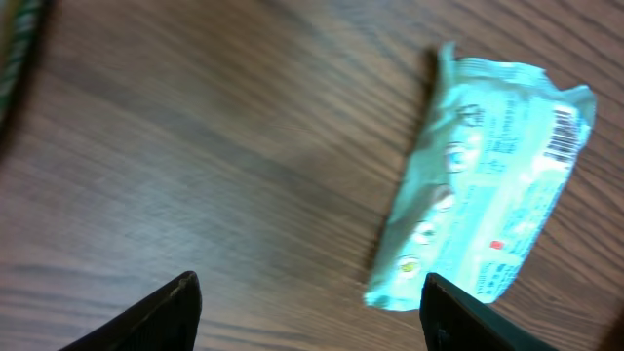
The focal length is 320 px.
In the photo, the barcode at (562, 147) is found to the right of the gripper.
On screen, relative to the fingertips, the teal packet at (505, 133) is higher.
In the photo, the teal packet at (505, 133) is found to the right of the gripper.
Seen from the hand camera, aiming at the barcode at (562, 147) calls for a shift up.
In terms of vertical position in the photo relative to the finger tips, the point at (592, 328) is further down.
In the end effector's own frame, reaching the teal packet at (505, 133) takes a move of 3.2 inches to the right, 1.3 inches up and 2.2 inches forward.
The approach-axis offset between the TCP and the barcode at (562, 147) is 2.1 inches.
